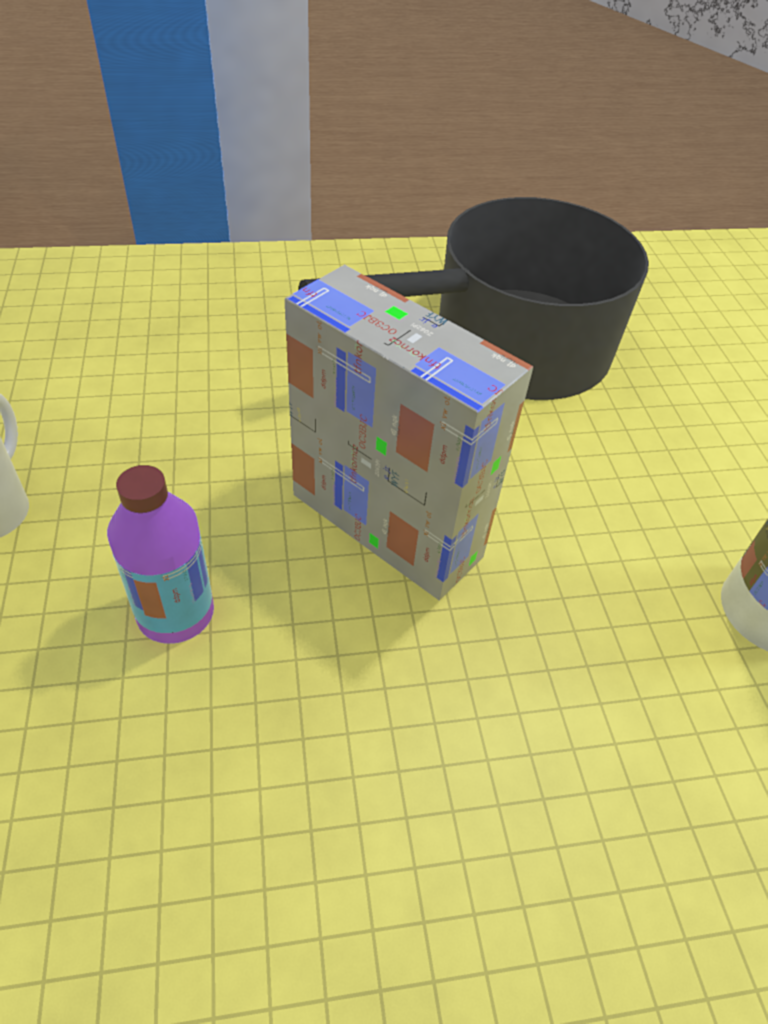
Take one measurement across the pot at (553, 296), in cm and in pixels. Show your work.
Physical size ~ 21.2 cm
Edge pixels: (454, 220), (618, 346)
Size in the image = sqrt((618 - 454)**2 + (346 - 220)**2) = 207 px
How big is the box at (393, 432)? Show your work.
Physical size ~ 18.0 cm
Edge pixels: (288, 376), (500, 491)
Size in the image = sqrt((500 - 288)**2 + (491 - 376)**2) = 241 px
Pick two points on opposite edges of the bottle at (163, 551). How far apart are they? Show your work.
Physical size ~ 5.7 cm
Edge pixels: (117, 567), (200, 539)
Size in the image = sqrt((200 - 117)**2 + (567 - 539)**2) = 88 px
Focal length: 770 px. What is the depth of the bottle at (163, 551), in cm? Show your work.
Depth = focal length * physical size / size in the image = 770 * 5.7 / 88 = 49.9 cm
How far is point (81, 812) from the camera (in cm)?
49.3
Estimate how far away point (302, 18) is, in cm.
170.1
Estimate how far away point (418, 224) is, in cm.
236.5
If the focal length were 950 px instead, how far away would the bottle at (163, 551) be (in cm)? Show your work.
Depth = focal length * physical size / size in the image = 950 * 5.7 / 88 = 61.5 cm
